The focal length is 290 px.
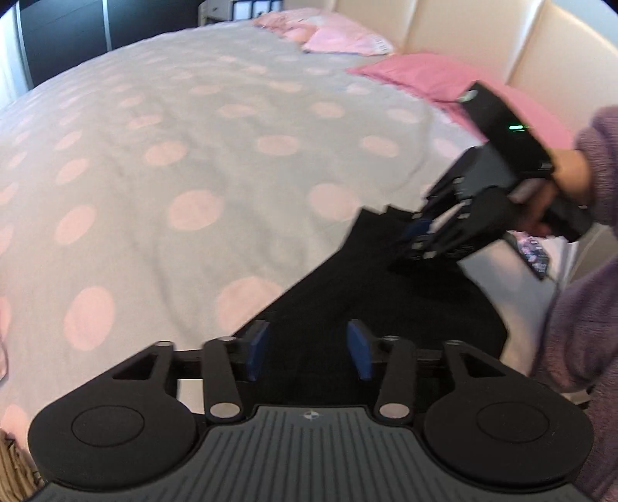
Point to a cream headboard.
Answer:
[482,34]

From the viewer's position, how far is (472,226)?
194 mm

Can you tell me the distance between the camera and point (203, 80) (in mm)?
548

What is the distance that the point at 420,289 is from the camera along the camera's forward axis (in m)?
0.276

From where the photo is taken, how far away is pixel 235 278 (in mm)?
271

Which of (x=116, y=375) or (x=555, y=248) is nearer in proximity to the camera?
(x=116, y=375)

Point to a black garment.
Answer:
[386,293]

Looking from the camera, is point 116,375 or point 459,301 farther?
point 459,301

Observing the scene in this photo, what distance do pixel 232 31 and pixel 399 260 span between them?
123.4 centimetres

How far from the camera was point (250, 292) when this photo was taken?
26.6cm

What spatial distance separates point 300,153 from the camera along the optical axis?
40.4 centimetres

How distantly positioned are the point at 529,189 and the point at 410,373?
0.185 metres

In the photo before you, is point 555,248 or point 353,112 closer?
point 555,248

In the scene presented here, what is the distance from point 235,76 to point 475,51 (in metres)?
0.781

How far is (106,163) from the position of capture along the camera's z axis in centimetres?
34.6

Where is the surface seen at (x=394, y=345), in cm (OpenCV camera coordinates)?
(2.9, 3.1, 9.6)

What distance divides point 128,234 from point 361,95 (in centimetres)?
55.3

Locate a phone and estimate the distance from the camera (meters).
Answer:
[534,254], 0.355 meters

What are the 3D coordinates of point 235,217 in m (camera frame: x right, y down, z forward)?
(-0.085, -0.044, 0.316)

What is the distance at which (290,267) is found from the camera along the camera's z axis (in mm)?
289
